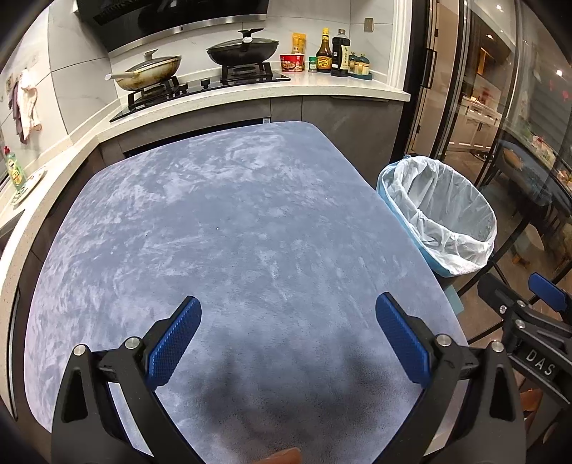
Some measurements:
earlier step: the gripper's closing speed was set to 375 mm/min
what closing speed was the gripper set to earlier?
375 mm/min
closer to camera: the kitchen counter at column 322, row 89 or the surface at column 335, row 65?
kitchen counter at column 322, row 89
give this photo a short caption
robot arms at a kitchen table
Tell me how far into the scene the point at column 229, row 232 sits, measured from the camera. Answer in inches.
11
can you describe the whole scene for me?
black robot arms with blue-padded grippers reach over a bare, mottled blue-grey table in a kitchen. behind it, a curved pale counter holds a stove with two pans and some bottles. a bin with a white liner sits at the right, next to glass doors.
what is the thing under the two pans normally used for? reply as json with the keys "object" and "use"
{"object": "stove", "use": "cooking and heating food"}
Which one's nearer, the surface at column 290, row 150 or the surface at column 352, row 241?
surface at column 352, row 241
